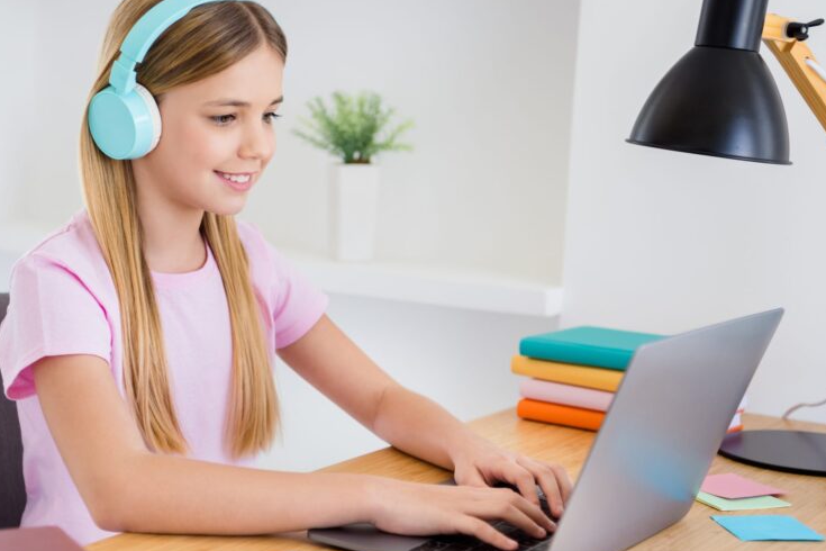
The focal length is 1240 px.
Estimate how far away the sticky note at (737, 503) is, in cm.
129.9
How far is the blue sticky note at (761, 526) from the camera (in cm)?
121.4
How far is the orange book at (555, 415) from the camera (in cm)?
160.6
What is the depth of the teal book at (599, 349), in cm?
163.1
